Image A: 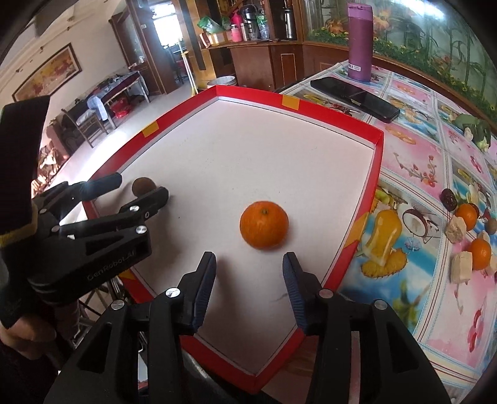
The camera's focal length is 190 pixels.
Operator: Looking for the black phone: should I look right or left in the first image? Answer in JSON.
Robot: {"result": "right"}
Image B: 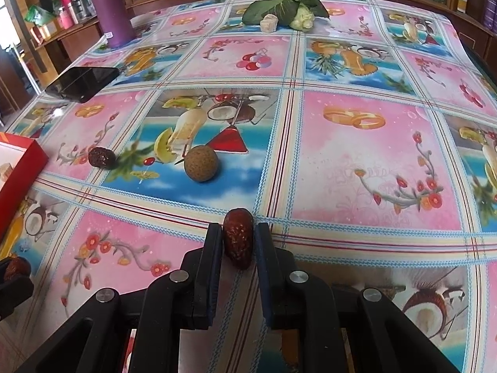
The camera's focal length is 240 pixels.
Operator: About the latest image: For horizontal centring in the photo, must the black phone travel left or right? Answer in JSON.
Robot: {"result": "right"}
